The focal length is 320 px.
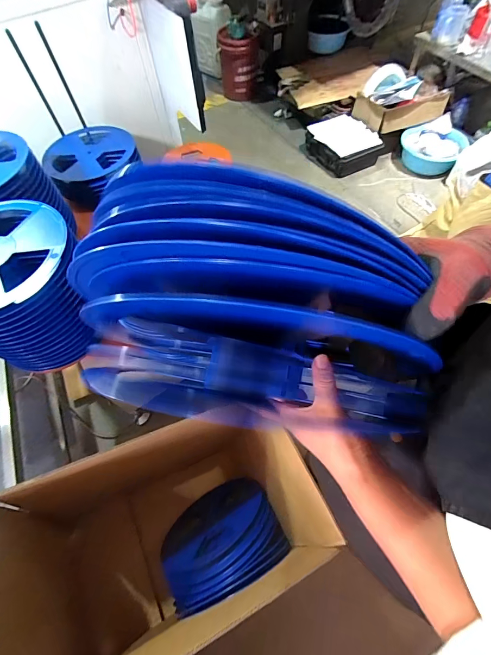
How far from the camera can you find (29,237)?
71.6cm

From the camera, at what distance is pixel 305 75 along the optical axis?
2.22 metres

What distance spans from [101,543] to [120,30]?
1680 millimetres

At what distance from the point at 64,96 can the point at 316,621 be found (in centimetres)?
207.1

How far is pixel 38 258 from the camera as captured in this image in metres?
0.70

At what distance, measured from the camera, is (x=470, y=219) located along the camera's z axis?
3.263 feet

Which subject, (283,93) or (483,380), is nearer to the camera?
(483,380)

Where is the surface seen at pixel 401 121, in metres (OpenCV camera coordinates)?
(0.916, -1.210, 1.887)

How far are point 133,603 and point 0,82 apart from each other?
5.697 feet

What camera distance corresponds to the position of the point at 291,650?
1046 millimetres

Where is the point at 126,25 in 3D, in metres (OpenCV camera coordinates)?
(-0.420, -1.064, 1.129)

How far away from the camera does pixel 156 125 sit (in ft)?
4.62

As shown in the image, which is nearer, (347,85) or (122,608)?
(122,608)

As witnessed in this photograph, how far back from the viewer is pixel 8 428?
33.84 inches

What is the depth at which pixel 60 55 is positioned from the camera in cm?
115.1

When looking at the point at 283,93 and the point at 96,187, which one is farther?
the point at 283,93

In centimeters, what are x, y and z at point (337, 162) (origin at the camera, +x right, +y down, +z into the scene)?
(55.4, -99.5, 192.9)

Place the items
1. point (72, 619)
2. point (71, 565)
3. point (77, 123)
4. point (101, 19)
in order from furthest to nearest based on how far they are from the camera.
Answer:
point (77, 123) → point (101, 19) → point (71, 565) → point (72, 619)

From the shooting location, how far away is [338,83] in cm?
217.6

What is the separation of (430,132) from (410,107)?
191 millimetres

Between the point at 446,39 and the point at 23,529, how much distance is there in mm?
2973

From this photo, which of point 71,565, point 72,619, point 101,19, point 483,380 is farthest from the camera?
point 101,19

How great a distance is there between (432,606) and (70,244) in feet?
2.65
